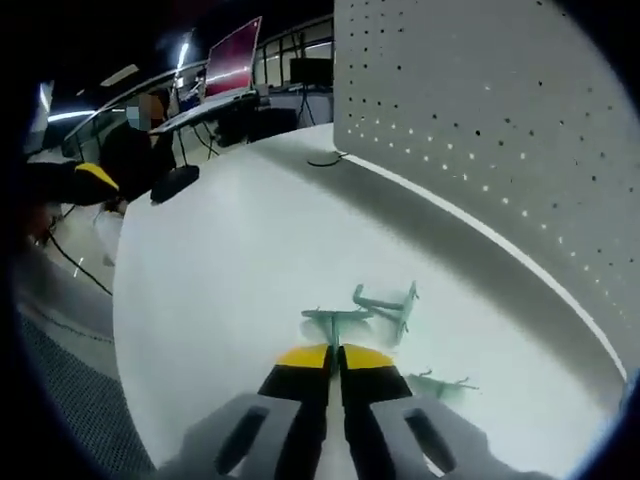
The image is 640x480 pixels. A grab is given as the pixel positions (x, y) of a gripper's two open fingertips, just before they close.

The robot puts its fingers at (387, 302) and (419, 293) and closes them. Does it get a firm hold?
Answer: Yes

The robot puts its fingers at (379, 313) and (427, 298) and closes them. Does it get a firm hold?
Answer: Yes

